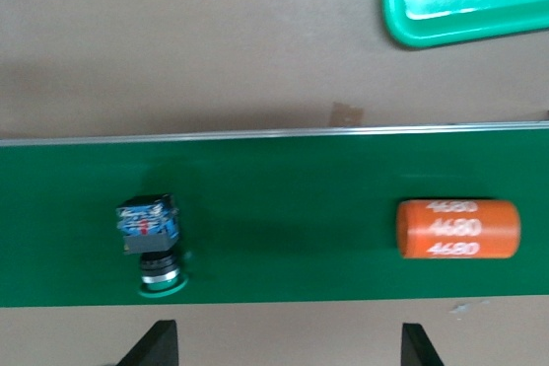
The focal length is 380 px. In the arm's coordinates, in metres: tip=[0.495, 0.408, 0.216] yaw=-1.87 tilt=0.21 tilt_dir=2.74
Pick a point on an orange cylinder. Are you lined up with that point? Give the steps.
Orange cylinder: pixel (459, 230)
Where the gripper would land: (306, 208)
Gap right in the image ≈ 0.114 m
Gap up in the image ≈ -0.006 m
Image right, in the arm's axes = (cos(yaw), sin(yaw)) = (cos(-1.87), sin(-1.87)) = (-0.295, -0.956)
Image up, in the arm's axes = (-sin(yaw), cos(yaw)) = (0.956, -0.295)
Move = gap right × image right + gap up × image up = 0.114 × (-0.295, -0.956) + (-0.006) × (0.956, -0.295) = (-0.039, -0.107) m
Goal = tip + move = (0.495, 0.408) + (-0.039, -0.107) = (0.456, 0.301) m
Distance to move = √((-0.039)² + (-0.107)²) = 0.114 m
Lined up (within 0.02 m)? 0.114 ≥ 0.02, so no
